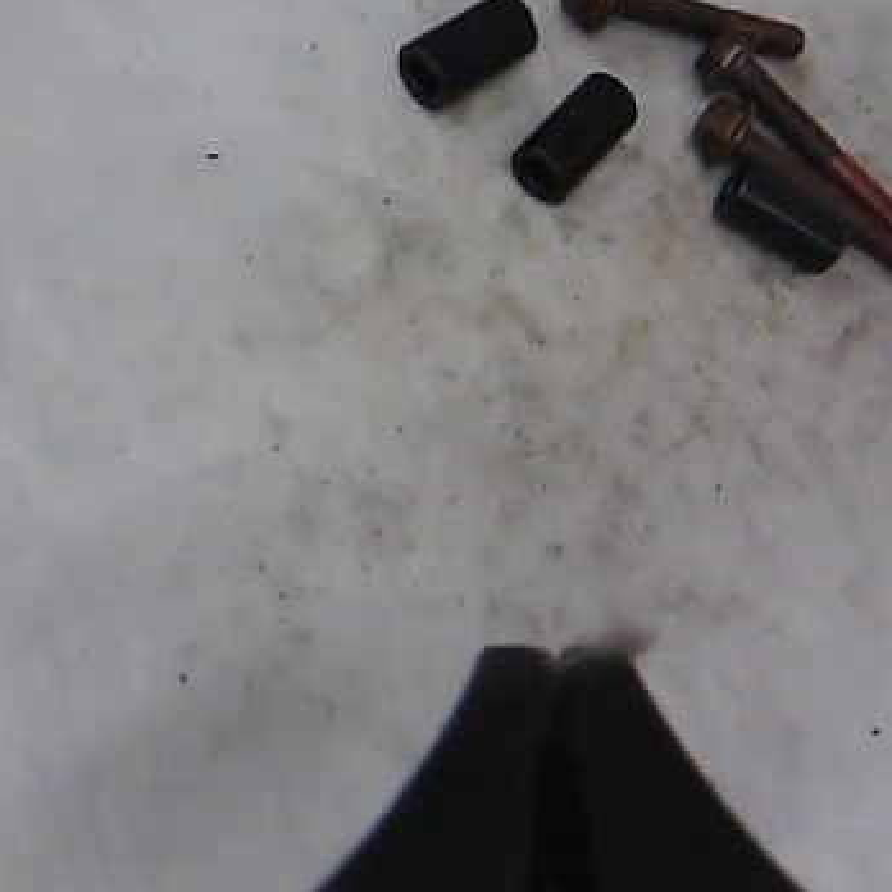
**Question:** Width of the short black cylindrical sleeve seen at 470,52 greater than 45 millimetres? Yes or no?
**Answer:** no

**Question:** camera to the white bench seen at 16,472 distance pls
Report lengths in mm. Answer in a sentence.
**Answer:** The white bench seen at 16,472 lies at roughly 264 millimetres from the camera.

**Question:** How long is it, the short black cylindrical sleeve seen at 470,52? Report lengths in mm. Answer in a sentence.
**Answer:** In the real world, the longest dimension of the short black cylindrical sleeve seen at 470,52 is about 38 millimetres.

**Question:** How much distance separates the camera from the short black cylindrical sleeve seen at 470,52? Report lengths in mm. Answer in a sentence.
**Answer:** By my estimate, the short black cylindrical sleeve seen at 470,52 is 318 millimetres from the camera.

